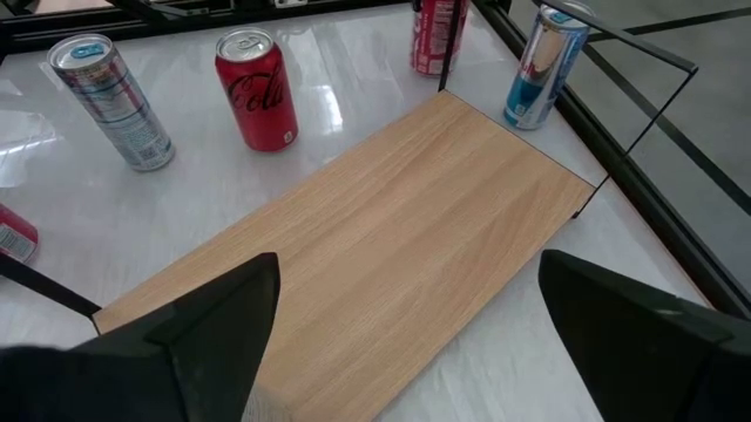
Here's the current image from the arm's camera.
> If the lid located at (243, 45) were pushed to the left in the image, would it end up nearer the photo's centre?
no
> If the lid is the target, which direction of camera turn would worsen the aim, left or right?
right
